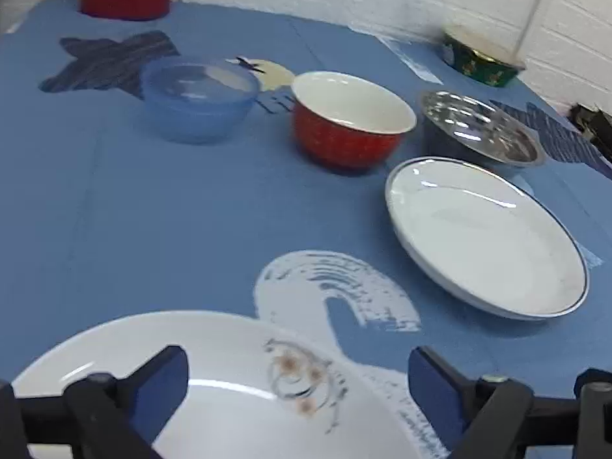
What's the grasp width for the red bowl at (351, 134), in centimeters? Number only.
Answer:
9
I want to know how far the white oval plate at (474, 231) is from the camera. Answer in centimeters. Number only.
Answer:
38
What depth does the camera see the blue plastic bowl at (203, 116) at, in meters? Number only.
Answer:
0.36
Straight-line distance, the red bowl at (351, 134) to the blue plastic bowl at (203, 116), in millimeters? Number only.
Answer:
115
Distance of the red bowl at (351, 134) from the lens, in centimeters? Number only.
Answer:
36
